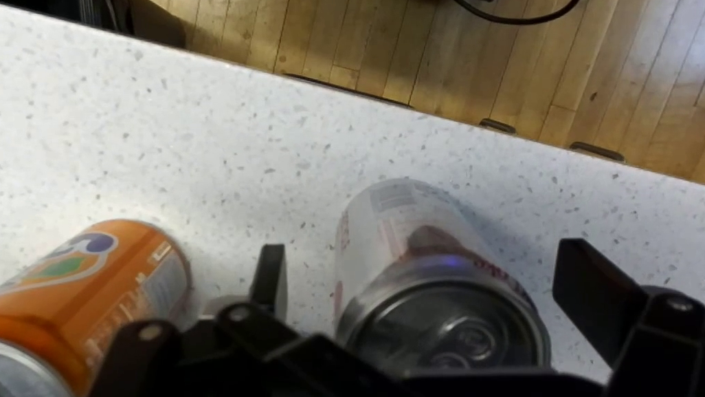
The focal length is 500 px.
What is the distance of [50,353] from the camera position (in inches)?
5.00

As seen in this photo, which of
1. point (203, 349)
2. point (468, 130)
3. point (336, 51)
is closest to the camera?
point (203, 349)

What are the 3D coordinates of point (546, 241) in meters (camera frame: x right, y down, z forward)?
(0.088, 0.020, 0.233)

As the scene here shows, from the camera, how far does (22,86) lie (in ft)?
0.675

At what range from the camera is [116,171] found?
0.710 feet

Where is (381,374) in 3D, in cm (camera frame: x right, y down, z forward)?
(0.5, 3.1, 8.9)

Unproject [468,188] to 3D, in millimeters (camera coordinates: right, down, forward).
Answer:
(51, -4, 226)

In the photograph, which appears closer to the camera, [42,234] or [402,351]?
[402,351]

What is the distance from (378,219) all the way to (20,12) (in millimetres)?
168

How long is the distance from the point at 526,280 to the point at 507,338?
0.394ft

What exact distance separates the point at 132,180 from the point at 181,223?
0.093ft

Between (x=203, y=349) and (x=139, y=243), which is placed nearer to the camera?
(x=203, y=349)

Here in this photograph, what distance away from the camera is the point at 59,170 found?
215 mm

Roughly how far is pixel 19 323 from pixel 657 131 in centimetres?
117.3

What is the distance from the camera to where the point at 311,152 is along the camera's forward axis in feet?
0.718

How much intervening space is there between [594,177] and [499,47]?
0.851 metres

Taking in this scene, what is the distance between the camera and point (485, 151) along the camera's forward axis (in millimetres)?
222

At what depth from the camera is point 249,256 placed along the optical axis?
0.751ft

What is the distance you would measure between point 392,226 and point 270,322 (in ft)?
0.200

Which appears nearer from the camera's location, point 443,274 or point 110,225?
point 443,274

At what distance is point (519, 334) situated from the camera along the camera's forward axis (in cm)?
12.5

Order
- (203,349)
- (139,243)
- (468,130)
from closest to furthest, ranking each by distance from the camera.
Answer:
(203,349) → (139,243) → (468,130)

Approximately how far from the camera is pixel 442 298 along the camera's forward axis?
12.1 centimetres
